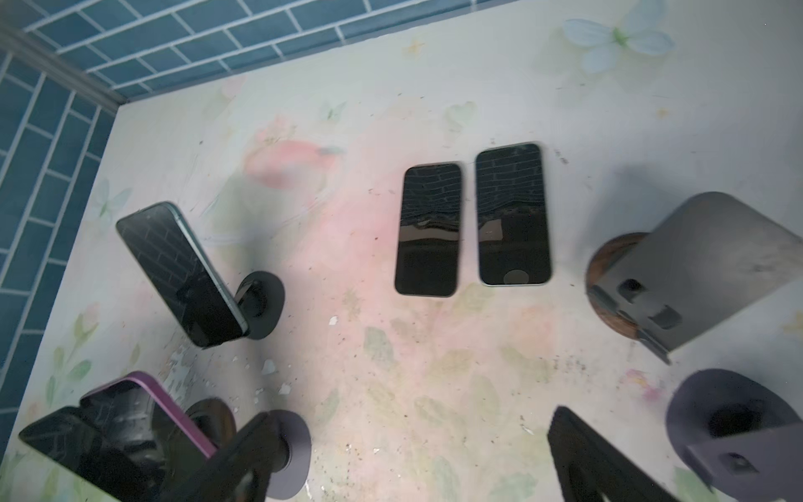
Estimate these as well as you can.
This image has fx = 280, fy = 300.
The black phone at pixel [154, 231] should sit in the middle of the final image. Trimming is not allowed, only adding canvas: which side, right or left?
A: left B: right
A
Should the camera swing right or left to bring the grey stand at pixel [717, 257] toward the centre of the view?
A: right B: left
A
